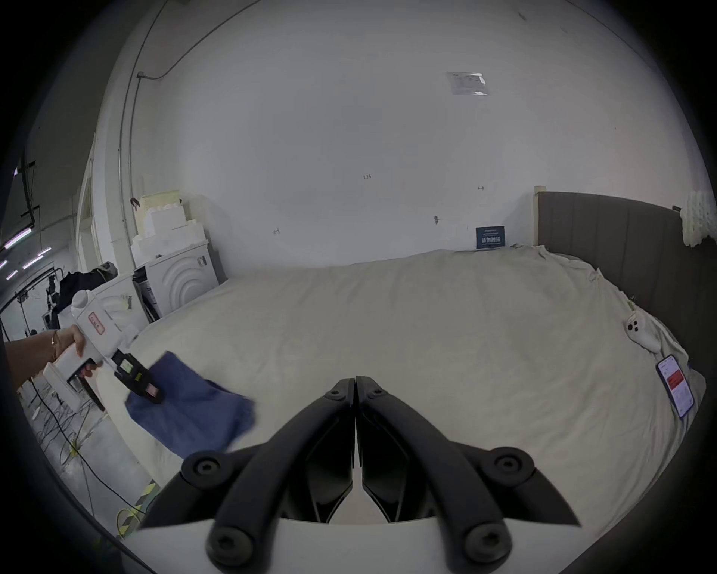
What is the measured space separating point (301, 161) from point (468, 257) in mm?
1051

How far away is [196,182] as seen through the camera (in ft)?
4.157

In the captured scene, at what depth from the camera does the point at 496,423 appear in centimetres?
22.5

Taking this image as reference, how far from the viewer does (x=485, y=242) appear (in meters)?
1.040

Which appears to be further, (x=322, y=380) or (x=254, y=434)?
(x=322, y=380)

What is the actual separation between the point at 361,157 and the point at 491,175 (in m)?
0.715

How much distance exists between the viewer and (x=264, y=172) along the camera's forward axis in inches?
45.17

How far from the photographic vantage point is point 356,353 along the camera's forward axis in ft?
1.463

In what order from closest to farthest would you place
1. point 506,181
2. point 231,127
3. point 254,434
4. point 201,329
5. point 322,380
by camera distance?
point 254,434 < point 322,380 < point 201,329 < point 506,181 < point 231,127

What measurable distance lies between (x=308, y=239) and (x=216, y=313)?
70.5cm

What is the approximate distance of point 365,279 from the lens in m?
0.867

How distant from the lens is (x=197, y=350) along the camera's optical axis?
1.742 ft

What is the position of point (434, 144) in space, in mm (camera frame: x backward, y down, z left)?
(-905, -753, -399)

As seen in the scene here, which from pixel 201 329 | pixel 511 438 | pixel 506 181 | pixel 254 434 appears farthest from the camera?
pixel 506 181

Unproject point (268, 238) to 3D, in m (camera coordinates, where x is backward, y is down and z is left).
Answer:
(-1.325, -0.332, 0.608)

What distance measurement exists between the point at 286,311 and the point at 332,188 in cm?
77.9

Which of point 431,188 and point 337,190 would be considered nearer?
point 431,188

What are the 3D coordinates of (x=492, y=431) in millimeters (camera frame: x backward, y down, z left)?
(-216, 204, -190)

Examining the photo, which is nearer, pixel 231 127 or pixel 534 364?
pixel 534 364

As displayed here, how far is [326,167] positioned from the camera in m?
1.074

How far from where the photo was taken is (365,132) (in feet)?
3.125

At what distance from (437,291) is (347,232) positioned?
720 mm

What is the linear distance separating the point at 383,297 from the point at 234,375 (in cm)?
48.3
